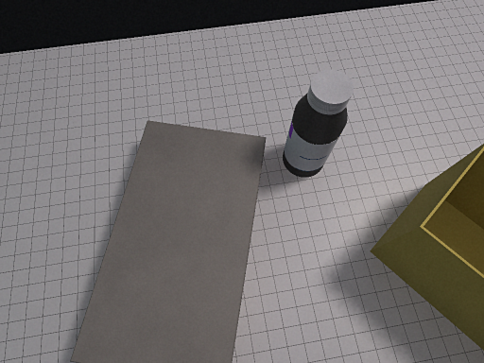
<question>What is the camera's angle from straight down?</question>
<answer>Roughly 22 deg.</answer>
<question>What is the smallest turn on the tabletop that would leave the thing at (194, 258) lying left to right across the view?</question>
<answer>Roughly 81 deg.</answer>
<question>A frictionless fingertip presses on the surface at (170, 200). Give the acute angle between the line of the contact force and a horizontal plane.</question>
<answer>Roughly 90 deg.</answer>
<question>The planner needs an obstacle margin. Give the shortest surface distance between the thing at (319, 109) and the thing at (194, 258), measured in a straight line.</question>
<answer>Roughly 0.019 metres.</answer>
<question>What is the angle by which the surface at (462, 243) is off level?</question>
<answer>Roughly 0 deg.</answer>
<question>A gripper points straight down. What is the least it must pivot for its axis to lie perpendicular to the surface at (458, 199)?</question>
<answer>Roughly 90 deg.</answer>
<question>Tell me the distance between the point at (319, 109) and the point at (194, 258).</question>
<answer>Roughly 0.149 metres.</answer>
